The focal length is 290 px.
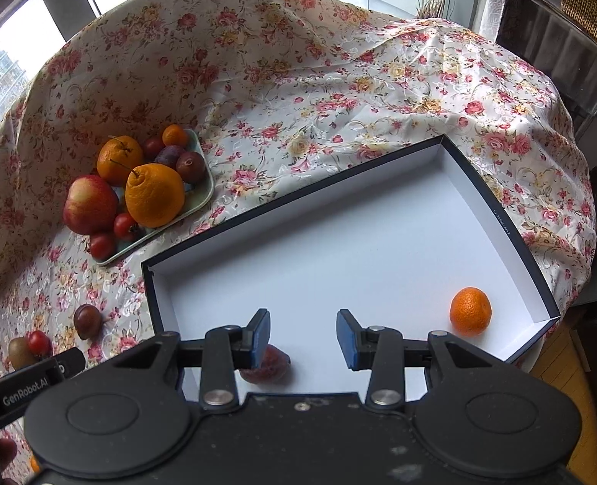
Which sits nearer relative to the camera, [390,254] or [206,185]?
[390,254]

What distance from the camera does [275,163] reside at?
310 millimetres

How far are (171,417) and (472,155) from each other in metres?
0.365

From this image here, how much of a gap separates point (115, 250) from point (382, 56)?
1.545 feet

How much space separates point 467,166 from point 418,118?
95 mm

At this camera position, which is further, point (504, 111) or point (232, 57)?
point (232, 57)

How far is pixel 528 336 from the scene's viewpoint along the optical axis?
0.189 meters

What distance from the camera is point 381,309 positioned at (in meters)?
0.232

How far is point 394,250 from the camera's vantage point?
0.251 meters

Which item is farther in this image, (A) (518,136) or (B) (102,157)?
(B) (102,157)

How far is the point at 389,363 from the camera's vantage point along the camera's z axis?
6.9 cm

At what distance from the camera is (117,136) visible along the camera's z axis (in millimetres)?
313

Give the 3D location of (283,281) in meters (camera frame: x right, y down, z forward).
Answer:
(-0.013, 0.034, 0.253)

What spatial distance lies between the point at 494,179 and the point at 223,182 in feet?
1.022

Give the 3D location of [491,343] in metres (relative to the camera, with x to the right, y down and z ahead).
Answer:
(0.174, 0.091, 0.203)

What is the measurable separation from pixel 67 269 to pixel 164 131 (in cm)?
23.4

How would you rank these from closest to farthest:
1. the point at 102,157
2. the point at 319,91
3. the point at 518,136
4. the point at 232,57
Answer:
the point at 518,136
the point at 102,157
the point at 232,57
the point at 319,91

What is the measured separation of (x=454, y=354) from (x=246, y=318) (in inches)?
7.73

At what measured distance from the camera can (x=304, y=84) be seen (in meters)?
0.356

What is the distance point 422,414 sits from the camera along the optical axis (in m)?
0.047

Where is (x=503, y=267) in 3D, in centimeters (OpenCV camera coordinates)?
(20.1, 2.4, 22.8)

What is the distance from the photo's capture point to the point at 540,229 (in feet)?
0.715

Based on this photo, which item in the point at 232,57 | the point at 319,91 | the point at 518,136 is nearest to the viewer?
the point at 518,136
